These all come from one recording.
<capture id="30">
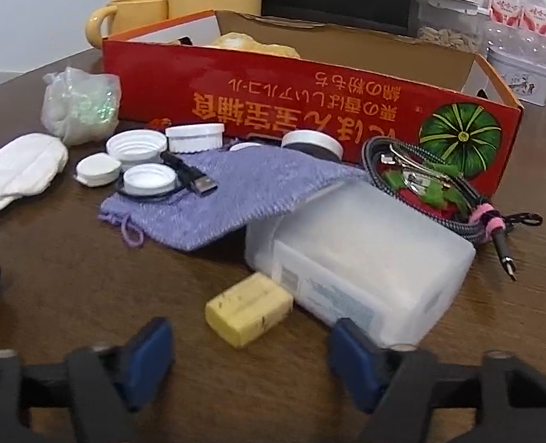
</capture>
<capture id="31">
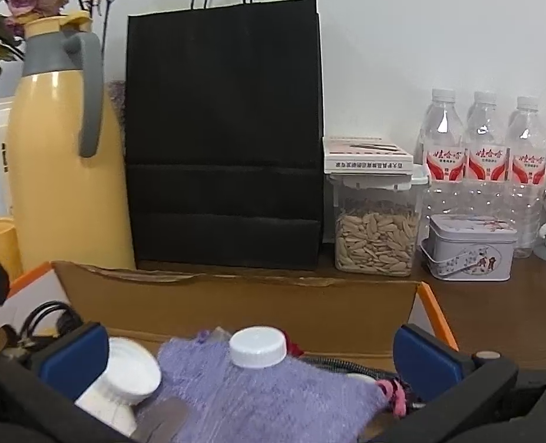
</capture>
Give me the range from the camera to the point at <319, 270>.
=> 53.2cm
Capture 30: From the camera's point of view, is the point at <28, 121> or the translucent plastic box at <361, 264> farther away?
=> the point at <28, 121>
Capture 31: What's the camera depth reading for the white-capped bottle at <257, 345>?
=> 21.6cm
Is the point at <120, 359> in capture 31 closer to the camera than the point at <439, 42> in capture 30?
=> yes
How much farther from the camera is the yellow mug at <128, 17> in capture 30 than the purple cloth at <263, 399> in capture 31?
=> 37.9cm
